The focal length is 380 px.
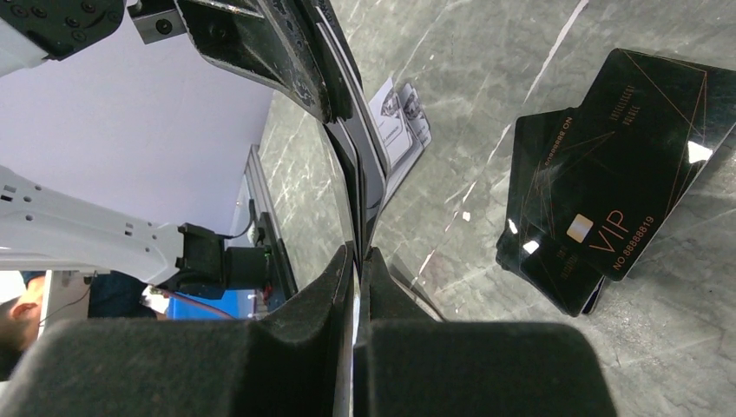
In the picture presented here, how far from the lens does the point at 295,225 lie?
0.510 metres

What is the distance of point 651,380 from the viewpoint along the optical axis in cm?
14.7

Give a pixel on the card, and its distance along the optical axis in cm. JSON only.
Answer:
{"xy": [354, 174], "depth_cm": 11.8}

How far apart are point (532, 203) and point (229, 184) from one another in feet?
2.358

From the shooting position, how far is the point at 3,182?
0.337 m

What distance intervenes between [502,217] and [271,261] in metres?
0.403

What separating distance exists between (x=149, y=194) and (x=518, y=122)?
743 mm

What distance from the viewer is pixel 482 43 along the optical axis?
0.242 meters

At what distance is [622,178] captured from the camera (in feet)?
0.509

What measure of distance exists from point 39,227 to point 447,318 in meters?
0.384

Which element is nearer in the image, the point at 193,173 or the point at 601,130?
the point at 601,130

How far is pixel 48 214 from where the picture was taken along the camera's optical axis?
0.359 meters

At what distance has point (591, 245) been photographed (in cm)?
16.4

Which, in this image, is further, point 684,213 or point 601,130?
point 601,130

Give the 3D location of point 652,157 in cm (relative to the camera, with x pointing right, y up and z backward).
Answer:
(10.9, 1.9, -14.7)

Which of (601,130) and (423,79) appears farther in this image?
(423,79)

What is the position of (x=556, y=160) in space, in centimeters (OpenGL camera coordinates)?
(8.8, 2.2, -18.1)

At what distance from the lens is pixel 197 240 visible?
493mm
